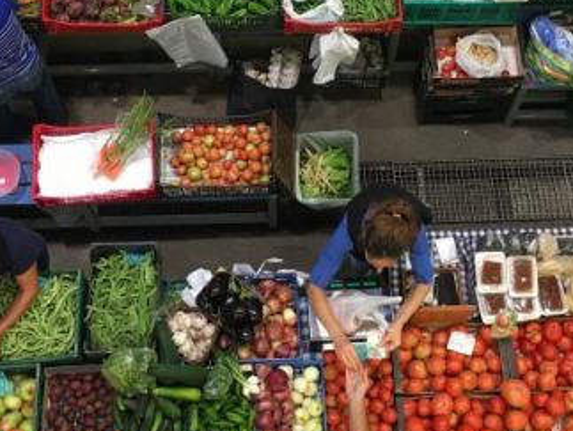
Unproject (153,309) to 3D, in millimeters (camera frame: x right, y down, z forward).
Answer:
(-845, 592, 5293)

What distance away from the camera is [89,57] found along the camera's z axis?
6964 millimetres

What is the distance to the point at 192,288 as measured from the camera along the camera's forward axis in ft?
17.4

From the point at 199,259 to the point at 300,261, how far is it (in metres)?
0.81

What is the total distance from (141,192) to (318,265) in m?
1.58

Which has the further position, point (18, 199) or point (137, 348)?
point (18, 199)

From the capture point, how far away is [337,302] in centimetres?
527

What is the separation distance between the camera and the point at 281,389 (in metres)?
5.10

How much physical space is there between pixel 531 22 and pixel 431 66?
868 millimetres

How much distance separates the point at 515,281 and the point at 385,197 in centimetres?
142

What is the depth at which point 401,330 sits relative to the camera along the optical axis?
5.10 meters

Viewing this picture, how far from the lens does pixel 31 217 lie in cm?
644

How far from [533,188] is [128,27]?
354 cm

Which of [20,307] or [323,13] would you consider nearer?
[20,307]

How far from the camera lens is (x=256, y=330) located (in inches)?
208

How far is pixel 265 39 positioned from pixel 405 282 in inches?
95.9

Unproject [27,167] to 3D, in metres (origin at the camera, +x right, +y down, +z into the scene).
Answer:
(-1.89, -0.36, 6.02)

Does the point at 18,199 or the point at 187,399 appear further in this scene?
the point at 18,199

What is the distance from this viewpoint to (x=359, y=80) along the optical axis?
22.4 feet

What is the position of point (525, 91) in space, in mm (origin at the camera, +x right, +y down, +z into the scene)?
(1963, -1017, 6512)

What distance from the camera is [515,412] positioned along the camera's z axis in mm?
4935
